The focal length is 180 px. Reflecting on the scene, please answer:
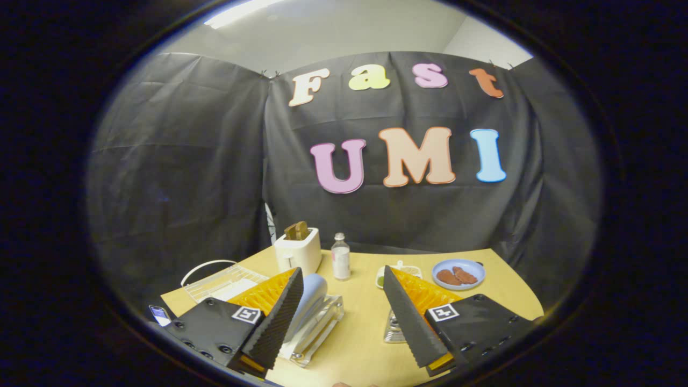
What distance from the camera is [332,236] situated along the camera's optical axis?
101.5 cm

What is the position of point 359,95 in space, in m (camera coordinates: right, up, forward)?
(0.064, 0.698, 0.851)

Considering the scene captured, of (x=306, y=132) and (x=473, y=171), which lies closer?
(x=473, y=171)

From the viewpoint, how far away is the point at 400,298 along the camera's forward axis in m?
0.09

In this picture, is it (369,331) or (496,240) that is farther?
(496,240)

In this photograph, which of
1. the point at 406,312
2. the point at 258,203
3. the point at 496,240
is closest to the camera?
the point at 406,312

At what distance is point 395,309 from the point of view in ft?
0.33

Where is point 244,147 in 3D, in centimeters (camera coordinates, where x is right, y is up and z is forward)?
(-60.6, 35.6, 85.6)

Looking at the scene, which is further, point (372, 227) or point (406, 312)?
point (372, 227)

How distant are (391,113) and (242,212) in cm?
101.7

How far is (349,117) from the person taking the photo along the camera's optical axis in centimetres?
88.7

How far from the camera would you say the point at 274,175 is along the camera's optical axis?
99.6cm

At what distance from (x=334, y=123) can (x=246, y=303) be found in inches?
40.15

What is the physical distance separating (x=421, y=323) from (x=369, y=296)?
0.47 meters

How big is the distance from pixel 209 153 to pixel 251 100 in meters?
0.52

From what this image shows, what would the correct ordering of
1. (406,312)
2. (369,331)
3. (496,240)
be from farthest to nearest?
(496,240)
(369,331)
(406,312)

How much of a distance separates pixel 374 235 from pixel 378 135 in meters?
0.62

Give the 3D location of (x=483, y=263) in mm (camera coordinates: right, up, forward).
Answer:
(553, -299, 518)

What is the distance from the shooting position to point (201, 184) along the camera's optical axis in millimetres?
622

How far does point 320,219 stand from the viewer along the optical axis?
102.4 centimetres

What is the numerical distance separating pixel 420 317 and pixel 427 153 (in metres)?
0.86

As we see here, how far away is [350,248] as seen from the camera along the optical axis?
99.1cm

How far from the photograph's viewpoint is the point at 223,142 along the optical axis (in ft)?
2.37
